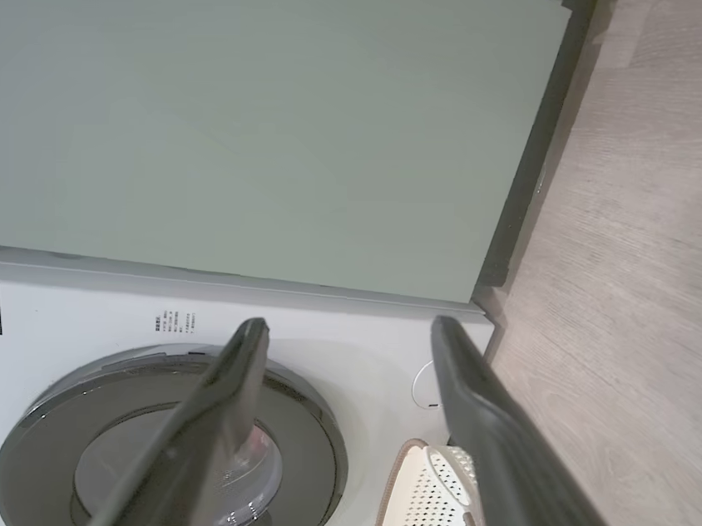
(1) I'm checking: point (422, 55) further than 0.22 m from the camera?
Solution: Yes.
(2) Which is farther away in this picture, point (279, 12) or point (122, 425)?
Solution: Point (122, 425).
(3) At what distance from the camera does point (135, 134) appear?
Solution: About 0.461 m.
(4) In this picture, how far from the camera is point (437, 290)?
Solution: About 0.637 m.
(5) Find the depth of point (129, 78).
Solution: About 0.444 m.
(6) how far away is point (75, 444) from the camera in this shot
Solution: About 0.526 m.
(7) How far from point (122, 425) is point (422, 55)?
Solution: About 0.643 m.
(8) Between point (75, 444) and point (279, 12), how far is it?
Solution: About 0.602 m.
